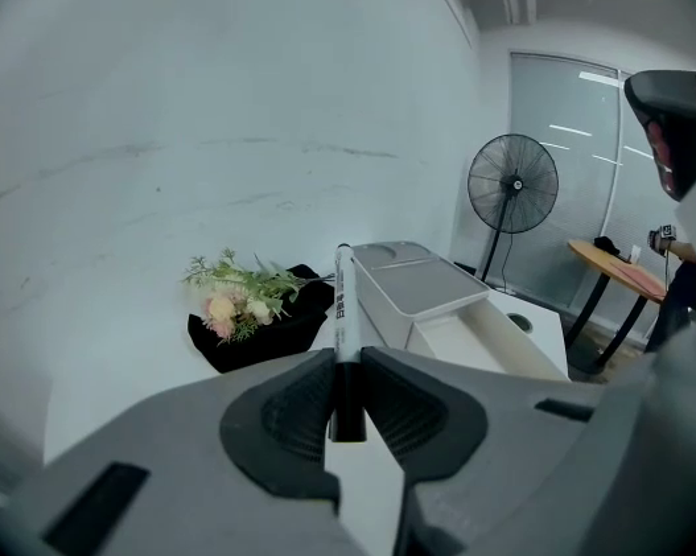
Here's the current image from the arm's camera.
the marker at column 344, row 300/the standing fan at column 511, row 186 closer to camera	the marker
foreground pick, the spot at column 491, row 197 vs the spot at column 225, row 322	the spot at column 225, row 322
depth of the spot at column 354, row 248	468 mm
